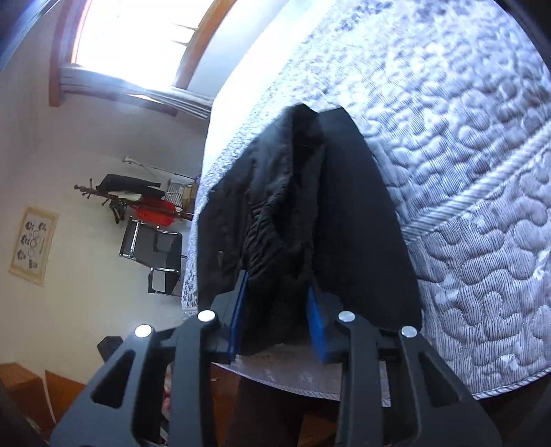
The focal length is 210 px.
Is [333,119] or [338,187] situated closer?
[338,187]

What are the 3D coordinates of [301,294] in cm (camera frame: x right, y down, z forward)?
(1.5, 4.1, 12.0)

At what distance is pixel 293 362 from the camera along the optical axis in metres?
0.230

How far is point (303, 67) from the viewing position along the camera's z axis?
0.402 m

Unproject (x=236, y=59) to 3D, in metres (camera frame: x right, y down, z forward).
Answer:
(-0.389, -1.608, 1.545)

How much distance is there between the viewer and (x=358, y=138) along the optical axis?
0.569ft

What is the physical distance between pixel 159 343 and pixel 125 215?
8.732 feet

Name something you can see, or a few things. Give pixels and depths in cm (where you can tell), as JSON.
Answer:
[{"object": "bunched waistband", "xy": [282, 247]}, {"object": "coat rack", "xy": [138, 199], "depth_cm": 194.5}, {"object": "chair", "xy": [152, 254]}]

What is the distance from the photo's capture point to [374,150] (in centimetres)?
19.5

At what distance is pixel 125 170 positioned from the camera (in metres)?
2.245

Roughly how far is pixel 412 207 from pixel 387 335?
130 millimetres

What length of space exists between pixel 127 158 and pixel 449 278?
10.506 ft

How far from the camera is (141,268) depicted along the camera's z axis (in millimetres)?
2046

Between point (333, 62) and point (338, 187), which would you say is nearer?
point (338, 187)

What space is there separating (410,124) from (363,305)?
0.171m

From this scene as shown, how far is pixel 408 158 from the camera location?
0.160 m

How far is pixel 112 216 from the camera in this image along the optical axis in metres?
1.989

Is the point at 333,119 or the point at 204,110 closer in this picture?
the point at 333,119
